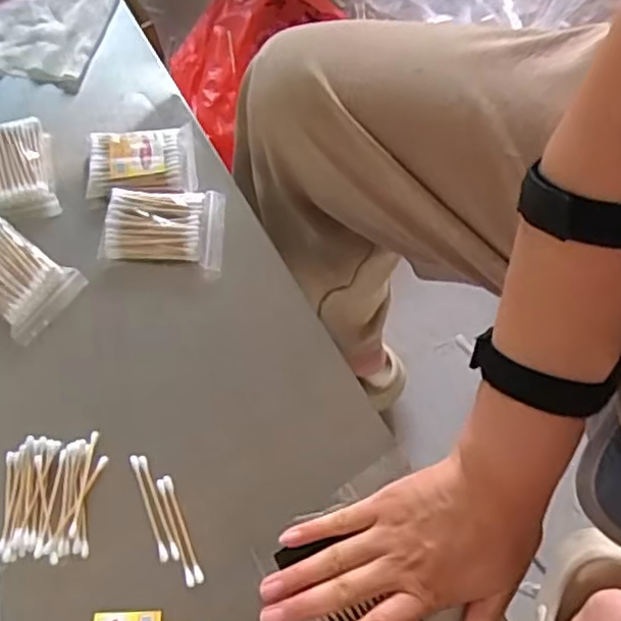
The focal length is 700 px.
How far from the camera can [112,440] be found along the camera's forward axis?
48.1 cm

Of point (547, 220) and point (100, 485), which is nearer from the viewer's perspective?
point (547, 220)

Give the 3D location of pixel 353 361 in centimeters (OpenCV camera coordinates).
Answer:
(5.1, 6.1, 84.4)

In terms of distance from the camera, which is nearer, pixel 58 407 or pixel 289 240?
pixel 58 407

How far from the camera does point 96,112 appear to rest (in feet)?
1.923

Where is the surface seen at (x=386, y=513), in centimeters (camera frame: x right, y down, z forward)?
(4.8, 12.8, 44.4)

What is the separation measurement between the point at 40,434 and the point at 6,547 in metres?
0.075

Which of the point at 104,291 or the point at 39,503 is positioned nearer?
the point at 39,503

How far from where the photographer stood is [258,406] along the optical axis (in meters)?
0.497

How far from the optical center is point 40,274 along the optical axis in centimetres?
50.7

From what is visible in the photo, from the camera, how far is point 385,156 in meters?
0.473

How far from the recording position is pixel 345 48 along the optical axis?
19.28 inches

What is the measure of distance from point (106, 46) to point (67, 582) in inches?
17.17

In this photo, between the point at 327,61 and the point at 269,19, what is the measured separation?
2.343 ft

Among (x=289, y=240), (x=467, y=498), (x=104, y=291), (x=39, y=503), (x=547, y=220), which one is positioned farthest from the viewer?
(x=289, y=240)

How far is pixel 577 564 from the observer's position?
2.427ft

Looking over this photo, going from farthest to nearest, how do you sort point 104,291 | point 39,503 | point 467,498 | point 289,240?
point 289,240, point 104,291, point 39,503, point 467,498

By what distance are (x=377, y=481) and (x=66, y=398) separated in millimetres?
225

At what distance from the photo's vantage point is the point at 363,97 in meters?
0.472

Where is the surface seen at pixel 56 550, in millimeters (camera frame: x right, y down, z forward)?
(-164, 155, 447)

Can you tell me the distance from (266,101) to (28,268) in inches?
8.45

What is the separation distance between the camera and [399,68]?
47.2cm

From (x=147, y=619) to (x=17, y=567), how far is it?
9.2 centimetres
